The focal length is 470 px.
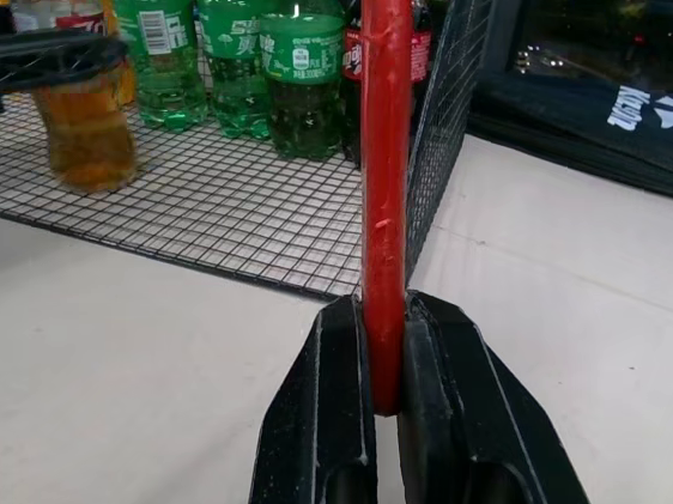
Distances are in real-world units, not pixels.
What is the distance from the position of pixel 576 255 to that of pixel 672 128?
0.613 feet

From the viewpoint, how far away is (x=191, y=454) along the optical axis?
0.161 m

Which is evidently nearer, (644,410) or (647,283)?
(644,410)

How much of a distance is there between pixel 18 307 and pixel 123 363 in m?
0.068

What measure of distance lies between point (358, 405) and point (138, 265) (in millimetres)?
211

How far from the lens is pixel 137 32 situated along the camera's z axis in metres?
0.346

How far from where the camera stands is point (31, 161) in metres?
0.345

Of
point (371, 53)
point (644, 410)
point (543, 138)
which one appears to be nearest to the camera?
point (371, 53)

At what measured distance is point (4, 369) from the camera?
0.186 m

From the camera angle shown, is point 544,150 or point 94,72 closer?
point 94,72

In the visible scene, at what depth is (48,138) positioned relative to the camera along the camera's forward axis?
0.994ft

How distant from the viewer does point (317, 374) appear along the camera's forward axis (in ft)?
0.230

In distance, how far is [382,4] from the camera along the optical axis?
70 millimetres

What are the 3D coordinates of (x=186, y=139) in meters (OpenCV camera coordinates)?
(-0.124, -0.093, 0.388)

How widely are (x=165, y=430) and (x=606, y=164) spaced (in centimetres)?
35.6

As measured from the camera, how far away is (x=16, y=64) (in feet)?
0.698

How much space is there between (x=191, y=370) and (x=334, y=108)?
0.724 ft

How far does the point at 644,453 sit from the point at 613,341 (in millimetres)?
62

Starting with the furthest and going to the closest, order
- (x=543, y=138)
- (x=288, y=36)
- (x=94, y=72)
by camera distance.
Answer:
(x=543, y=138)
(x=288, y=36)
(x=94, y=72)

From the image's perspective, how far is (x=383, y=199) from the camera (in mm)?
76

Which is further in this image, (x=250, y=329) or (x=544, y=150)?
(x=544, y=150)

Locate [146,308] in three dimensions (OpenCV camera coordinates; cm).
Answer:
(-8.9, 2.7, 22.0)

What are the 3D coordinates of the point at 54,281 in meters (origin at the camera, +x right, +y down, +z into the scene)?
(-0.141, 0.015, 0.231)
